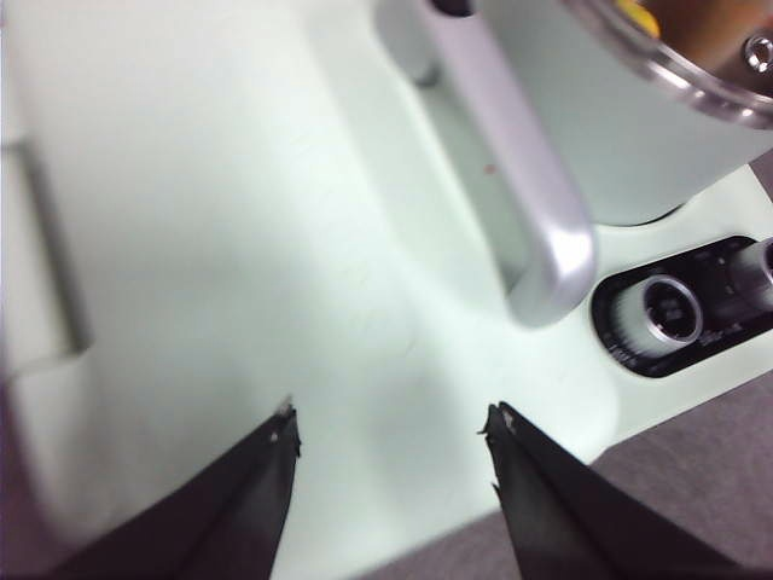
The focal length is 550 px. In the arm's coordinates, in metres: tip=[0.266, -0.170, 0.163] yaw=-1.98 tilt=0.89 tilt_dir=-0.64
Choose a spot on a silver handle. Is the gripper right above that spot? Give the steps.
Silver handle: pixel (428, 41)
Going straight down, the gripper lands at: (358, 463)
Offset right in the picture ≈ 0.014 m
Offset up in the picture ≈ 0.140 m
Picture right, in the arm's axes = (cos(yaw), sin(yaw)) = (cos(-1.98), sin(-1.98)) = (-0.398, -0.917)
Picture up, in the arm's axes = (-sin(yaw), cos(yaw)) = (0.917, -0.398)
Move = offset right × picture right + offset up × picture up = 0.014 × (-0.398, -0.917) + 0.140 × (0.917, -0.398) = (0.123, -0.069) m
Goal = tip + move = (0.266, -0.170) + (0.123, -0.069) = (0.389, -0.239) m
Distance to move = √(0.123² + (-0.069)²) = 0.141 m
Lined up (within 0.02 m)? 0.141 ≥ 0.02, so no
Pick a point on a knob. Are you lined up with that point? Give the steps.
Knob: pixel (656, 313)
Going straight down, the gripper lands at: (358, 463)
Offset right in the picture ≈ 0.132 m
Offset up in the picture ≈ 0.072 m
Picture right, in the arm's axes = (cos(yaw), sin(yaw)) = (cos(-1.98), sin(-1.98)) = (-0.398, -0.917)
Picture up, in the arm's axes = (-sin(yaw), cos(yaw)) = (0.917, -0.398)
Move = offset right × picture right + offset up × picture up = 0.132 × (-0.398, -0.917) + 0.072 × (0.917, -0.398) = (0.013, -0.150) m
Goal = tip + move = (0.266, -0.170) + (0.013, -0.150) = (0.279, -0.320) m
Distance to move = √(0.013² + (-0.150)²) = 0.151 m
Lined up (within 0.02 m)? 0.151 ≥ 0.02, so no
